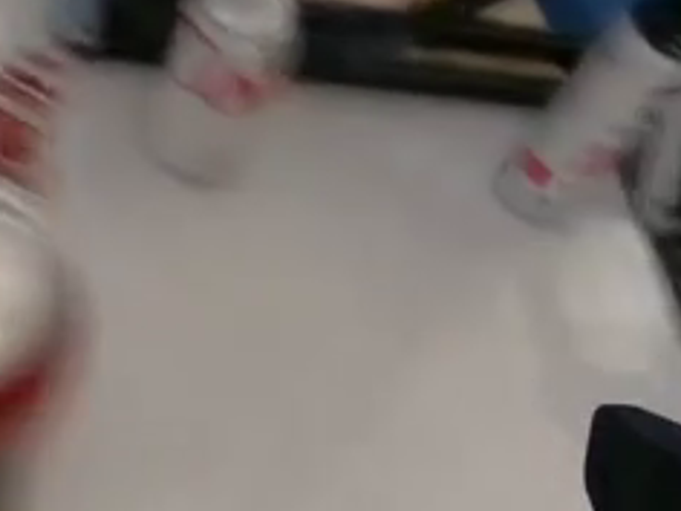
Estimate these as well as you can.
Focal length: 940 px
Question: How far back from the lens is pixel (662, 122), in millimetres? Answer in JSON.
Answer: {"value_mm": 718}

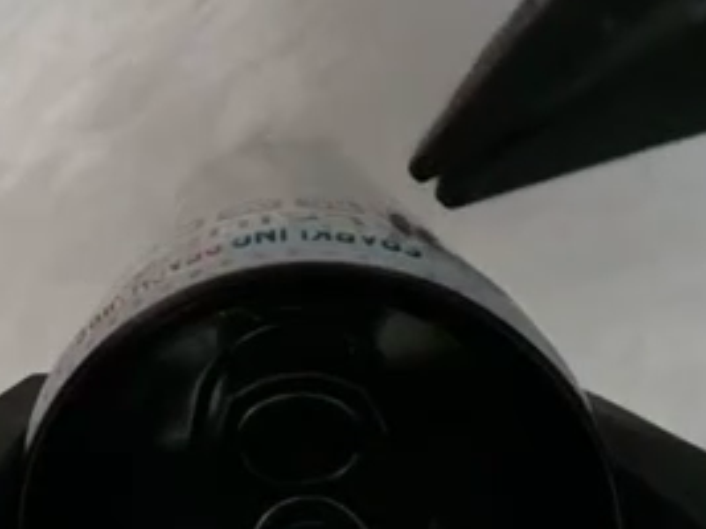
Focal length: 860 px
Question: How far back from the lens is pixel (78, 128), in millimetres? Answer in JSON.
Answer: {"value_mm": 217}

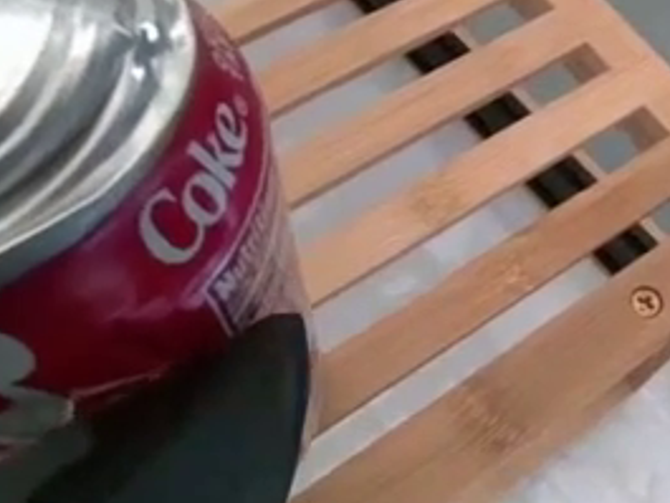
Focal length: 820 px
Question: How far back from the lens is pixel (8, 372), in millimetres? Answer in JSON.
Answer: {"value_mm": 93}

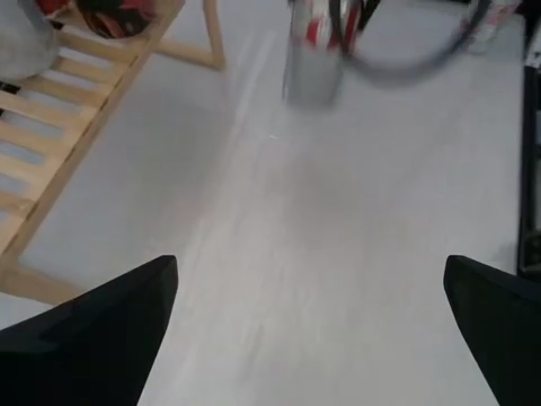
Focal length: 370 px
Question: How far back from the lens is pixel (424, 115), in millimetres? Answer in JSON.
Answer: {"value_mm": 514}

